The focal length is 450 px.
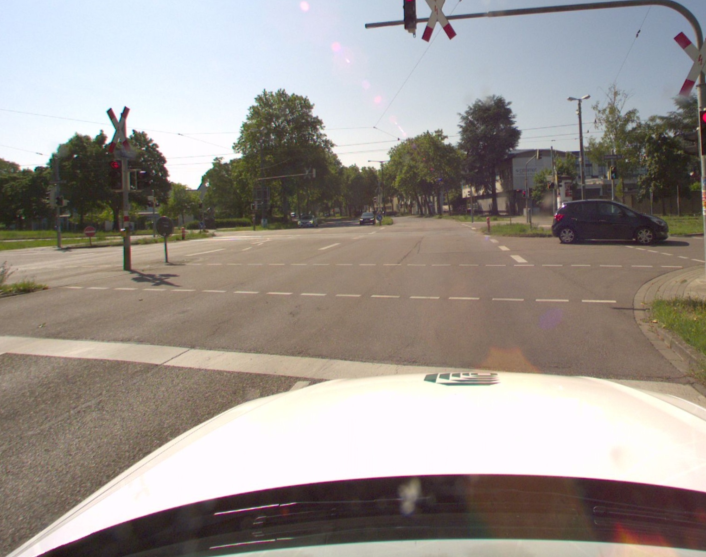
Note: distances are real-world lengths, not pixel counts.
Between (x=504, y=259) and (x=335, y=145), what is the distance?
55686 millimetres

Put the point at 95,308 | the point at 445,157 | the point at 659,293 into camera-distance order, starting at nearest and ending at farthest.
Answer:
1. the point at 659,293
2. the point at 95,308
3. the point at 445,157

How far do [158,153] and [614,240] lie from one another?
62967mm

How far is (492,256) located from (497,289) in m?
5.24

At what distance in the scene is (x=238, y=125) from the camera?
60.7 meters

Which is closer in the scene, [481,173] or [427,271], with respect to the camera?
[427,271]

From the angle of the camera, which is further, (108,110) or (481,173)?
(481,173)

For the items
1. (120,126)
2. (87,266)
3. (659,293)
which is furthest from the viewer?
(87,266)

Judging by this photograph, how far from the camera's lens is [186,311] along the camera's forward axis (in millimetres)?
7686

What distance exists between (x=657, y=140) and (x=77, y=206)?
7282cm

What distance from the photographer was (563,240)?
50.3 feet

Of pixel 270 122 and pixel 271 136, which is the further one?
pixel 271 136

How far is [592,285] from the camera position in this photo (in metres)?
7.50

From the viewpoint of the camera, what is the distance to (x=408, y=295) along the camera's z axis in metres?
8.04

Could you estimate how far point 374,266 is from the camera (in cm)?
1191

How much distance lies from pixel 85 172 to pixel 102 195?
3.09 m

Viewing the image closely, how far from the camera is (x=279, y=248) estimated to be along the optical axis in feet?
64.9

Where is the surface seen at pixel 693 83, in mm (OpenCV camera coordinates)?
(6218, -3466, 6753)

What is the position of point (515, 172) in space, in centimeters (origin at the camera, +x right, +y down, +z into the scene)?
(2355, -1491, 6124)

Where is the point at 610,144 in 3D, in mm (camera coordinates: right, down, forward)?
(26224, -13197, 40607)

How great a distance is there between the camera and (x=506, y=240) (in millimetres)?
17311

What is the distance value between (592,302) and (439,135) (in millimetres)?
56814

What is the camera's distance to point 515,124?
62129 millimetres
